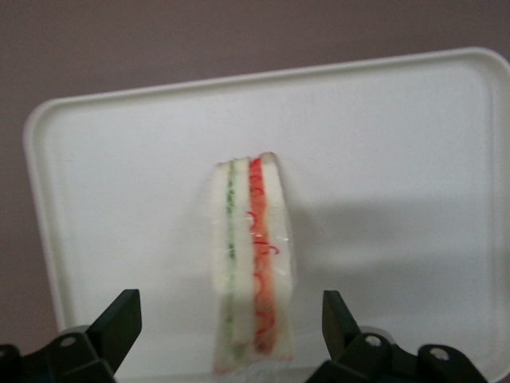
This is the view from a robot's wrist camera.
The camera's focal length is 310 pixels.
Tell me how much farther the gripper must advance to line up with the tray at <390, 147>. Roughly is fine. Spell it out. nine centimetres
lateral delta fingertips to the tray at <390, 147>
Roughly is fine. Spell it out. twelve centimetres right
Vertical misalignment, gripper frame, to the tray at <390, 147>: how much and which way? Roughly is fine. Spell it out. eight centimetres up
